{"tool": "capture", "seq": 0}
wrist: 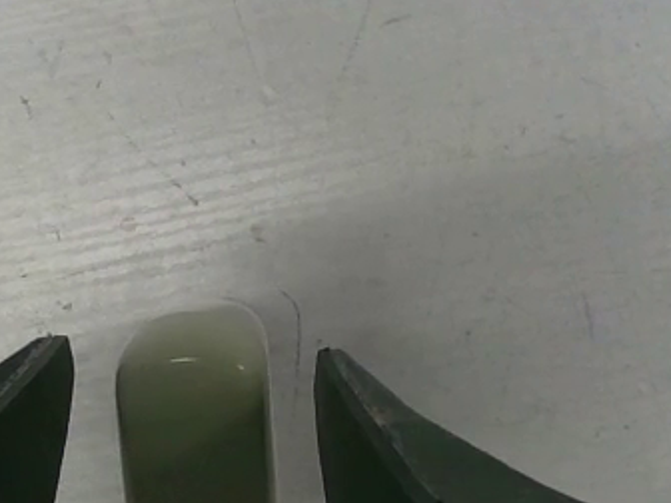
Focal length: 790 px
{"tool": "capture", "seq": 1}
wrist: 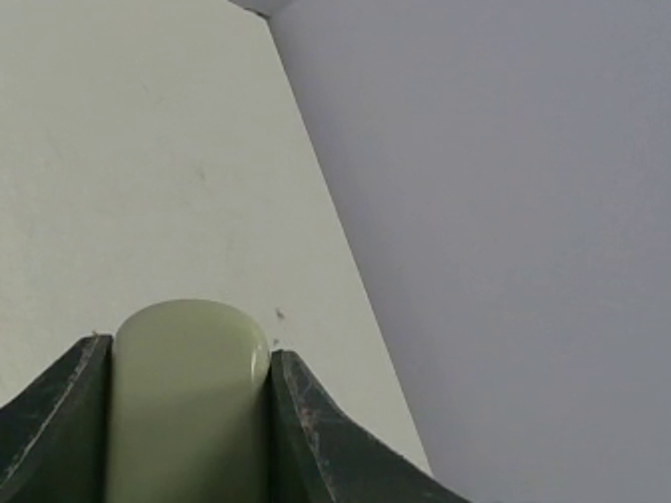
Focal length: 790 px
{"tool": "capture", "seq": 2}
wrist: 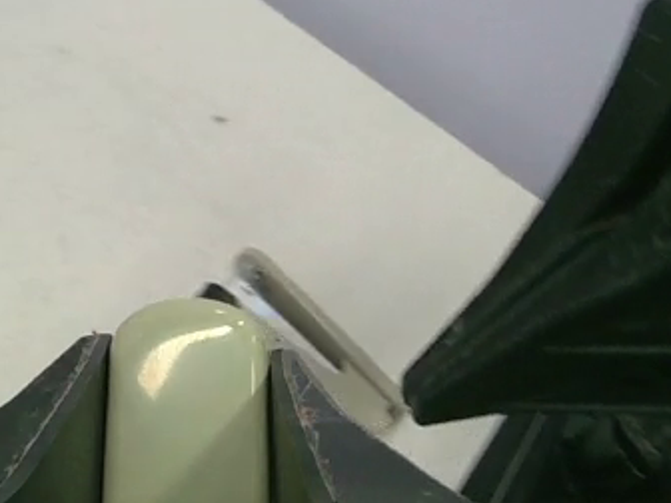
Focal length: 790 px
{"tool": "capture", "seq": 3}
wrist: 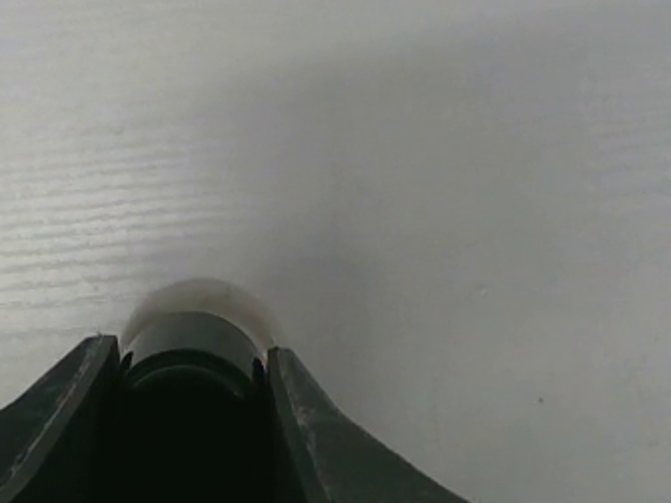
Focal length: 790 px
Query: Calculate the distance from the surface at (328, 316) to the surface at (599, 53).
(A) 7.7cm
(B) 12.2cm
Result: (A)
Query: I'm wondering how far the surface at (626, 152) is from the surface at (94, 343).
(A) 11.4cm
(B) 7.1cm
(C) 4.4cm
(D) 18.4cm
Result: (A)
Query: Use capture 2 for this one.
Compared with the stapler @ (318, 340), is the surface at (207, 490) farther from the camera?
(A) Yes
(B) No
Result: (B)
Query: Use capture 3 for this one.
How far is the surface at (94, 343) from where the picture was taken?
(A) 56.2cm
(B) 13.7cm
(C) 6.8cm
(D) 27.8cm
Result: (B)
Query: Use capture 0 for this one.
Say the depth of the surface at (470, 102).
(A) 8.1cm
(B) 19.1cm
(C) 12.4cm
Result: (B)
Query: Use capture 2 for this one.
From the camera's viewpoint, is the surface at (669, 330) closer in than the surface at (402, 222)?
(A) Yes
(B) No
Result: (A)
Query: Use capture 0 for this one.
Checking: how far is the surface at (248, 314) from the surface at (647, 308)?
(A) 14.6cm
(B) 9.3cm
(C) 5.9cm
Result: (B)
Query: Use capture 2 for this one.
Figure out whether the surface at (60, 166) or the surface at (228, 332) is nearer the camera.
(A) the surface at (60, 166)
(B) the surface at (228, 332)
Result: (B)
